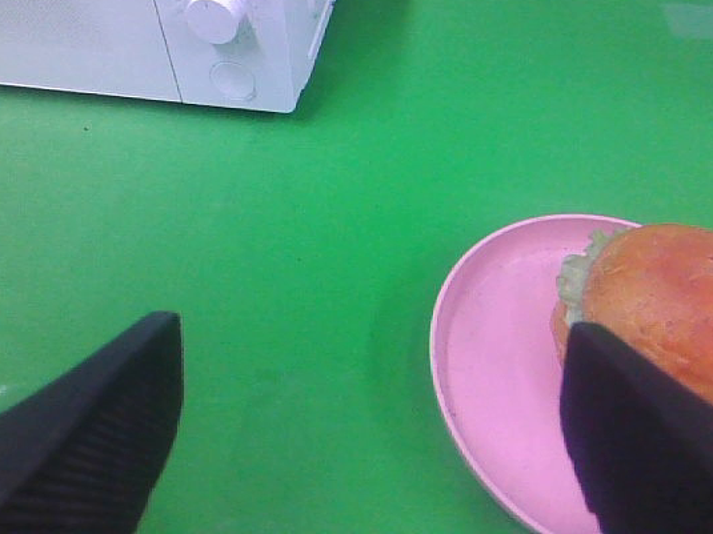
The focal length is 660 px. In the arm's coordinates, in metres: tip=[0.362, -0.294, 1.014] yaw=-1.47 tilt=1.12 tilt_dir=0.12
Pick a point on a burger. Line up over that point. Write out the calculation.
Burger: pixel (688, 314)
Spot straight below the gripper: below the image
Gap right in the image ≈ 0.145 m
Gap up in the image ≈ 0.115 m
Image right, in the arm's axes = (cos(yaw), sin(yaw)) = (cos(-1.47), sin(-1.47)) = (0.101, -0.995)
Image up, in the arm's axes = (-sin(yaw), cos(yaw)) = (0.995, 0.101)
Move = gap right × image right + gap up × image up = 0.145 × (0.101, -0.995) + 0.115 × (0.995, 0.101) = (0.129, -0.133) m
New position = tip + move = (0.362, -0.294) + (0.129, -0.133) = (0.491, -0.427) m
Distance to move = √(0.129² + (-0.133)²) = 0.185 m
Lined up already (within 0.02 m)? 0.185 ≥ 0.02, so no
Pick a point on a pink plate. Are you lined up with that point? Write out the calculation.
Pink plate: pixel (500, 346)
Spot straight below the gripper: below the image
Gap right in the image ≈ 0.068 m
Gap up in the image ≈ 0.147 m
Image right, in the arm's axes = (cos(yaw), sin(yaw)) = (cos(-1.47), sin(-1.47)) = (0.101, -0.995)
Image up, in the arm's axes = (-sin(yaw), cos(yaw)) = (0.995, 0.101)
Move = gap right × image right + gap up × image up = 0.068 × (0.101, -0.995) + 0.147 × (0.995, 0.101) = (0.153, -0.053) m
New position = tip + move = (0.362, -0.294) + (0.153, -0.053) = (0.515, -0.347) m
Distance to move = √(0.153² + (-0.053)²) = 0.162 m
Lined up (within 0.02 m)? 0.162 ≥ 0.02, so no
